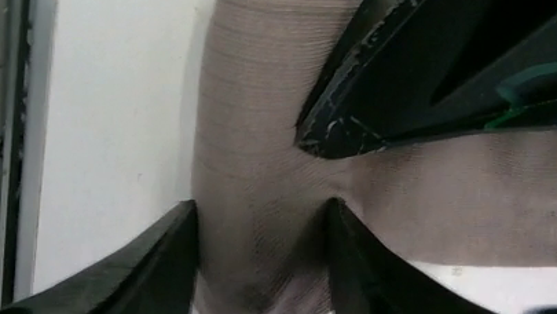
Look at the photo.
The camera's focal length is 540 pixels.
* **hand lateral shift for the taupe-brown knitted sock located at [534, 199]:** Right by 0.079 m.
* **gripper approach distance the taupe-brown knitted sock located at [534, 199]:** 0.008 m.
